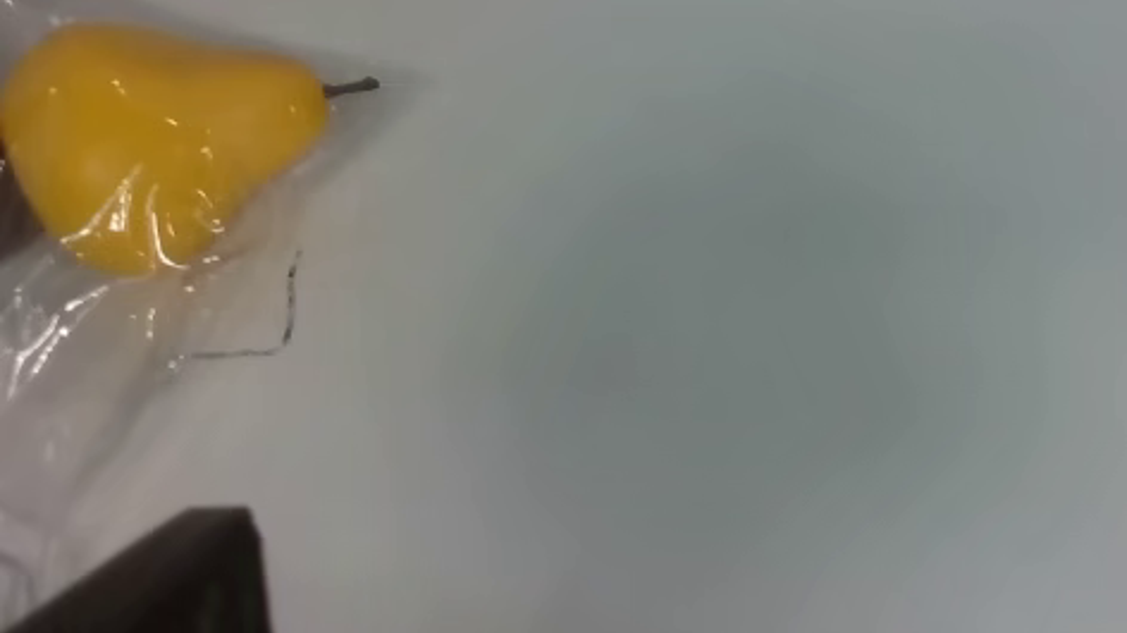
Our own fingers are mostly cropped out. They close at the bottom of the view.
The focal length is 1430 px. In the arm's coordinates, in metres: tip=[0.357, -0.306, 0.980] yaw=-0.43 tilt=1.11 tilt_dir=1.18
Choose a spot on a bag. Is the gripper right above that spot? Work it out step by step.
Bag: pixel (96, 302)
Where the gripper would land: below the picture
Gap right in the picture: about -0.227 m
Gap up in the picture: about 0.228 m
Picture right, in the arm's axes = (cos(yaw), sin(yaw)) = (cos(-0.43), sin(-0.43)) = (0.909, -0.417)
Picture up, in the arm's axes = (-sin(yaw), cos(yaw)) = (0.417, 0.909)
Move = gap right * picture right + gap up * picture up = -0.227 * (0.909, -0.417) + 0.228 * (0.417, 0.909) = (-0.111, 0.302) m
New position = tip + move = (0.357, -0.306) + (-0.111, 0.302) = (0.246, -0.004) m
Distance to move = sqrt((-0.111)^2 + 0.302^2) = 0.322 m
Lined up (within 0.02 m)? 0.322 >= 0.02, so no
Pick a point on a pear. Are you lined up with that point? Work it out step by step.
Pear: pixel (151, 134)
Where the gripper would land: below the picture
Gap right in the picture: about -0.196 m
Gap up in the picture: about 0.251 m
Picture right, in the arm's axes = (cos(yaw), sin(yaw)) = (cos(-0.43), sin(-0.43)) = (0.909, -0.417)
Picture up, in the arm's axes = (-sin(yaw), cos(yaw)) = (0.417, 0.909)
Move = gap right * picture right + gap up * picture up = -0.196 * (0.909, -0.417) + 0.251 * (0.417, 0.909) = (-0.073, 0.310) m
New position = tip + move = (0.357, -0.306) + (-0.073, 0.310) = (0.284, 0.004) m
Distance to move = sqrt((-0.073)^2 + 0.310^2) = 0.318 m
Lined up (within 0.02 m)? 0.318 >= 0.02, so no
